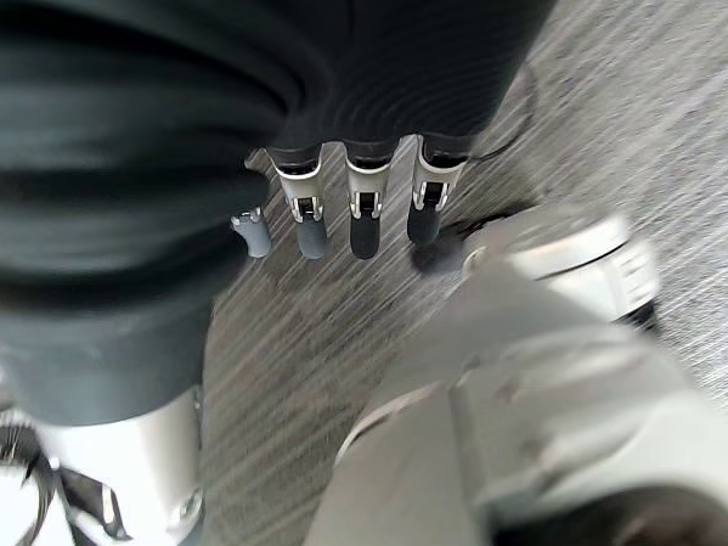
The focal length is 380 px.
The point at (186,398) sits 6.6 cm from the camera.
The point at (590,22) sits 47.0 cm from the camera.
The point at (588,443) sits 12.4 cm from the camera.
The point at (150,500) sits 6.4 cm from the camera.
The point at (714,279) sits 48.5 cm from the camera.
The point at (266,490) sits 83.0 cm from the camera.
